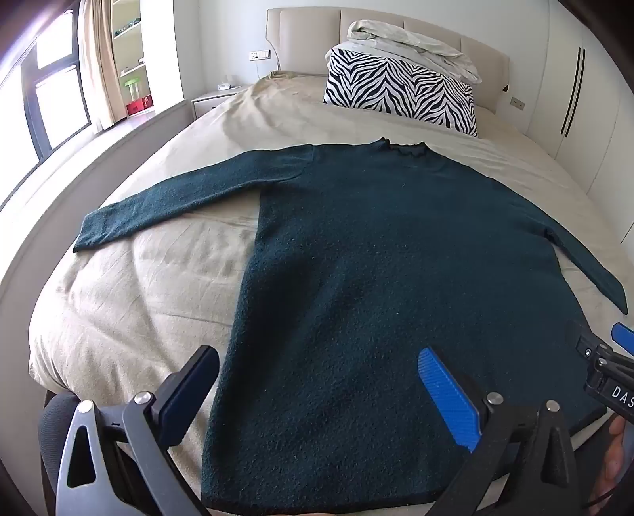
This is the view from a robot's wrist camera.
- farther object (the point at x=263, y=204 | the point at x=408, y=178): the point at x=408, y=178
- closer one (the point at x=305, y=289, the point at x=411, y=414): the point at x=411, y=414
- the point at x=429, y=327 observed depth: 0.23m
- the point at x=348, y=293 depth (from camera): 0.25m
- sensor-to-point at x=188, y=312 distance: 0.23m
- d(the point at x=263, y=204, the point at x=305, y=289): 0.15m
